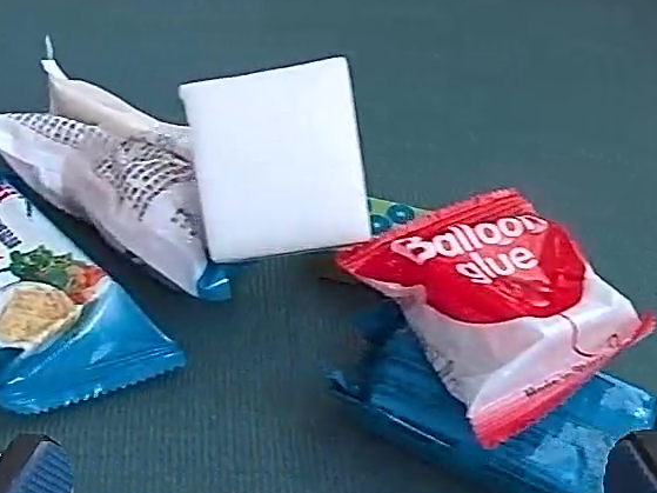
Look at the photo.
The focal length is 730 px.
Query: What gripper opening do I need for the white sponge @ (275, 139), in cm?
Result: 4.4
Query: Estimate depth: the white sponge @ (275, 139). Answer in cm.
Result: 18.9
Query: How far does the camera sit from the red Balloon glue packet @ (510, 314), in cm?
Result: 16.9
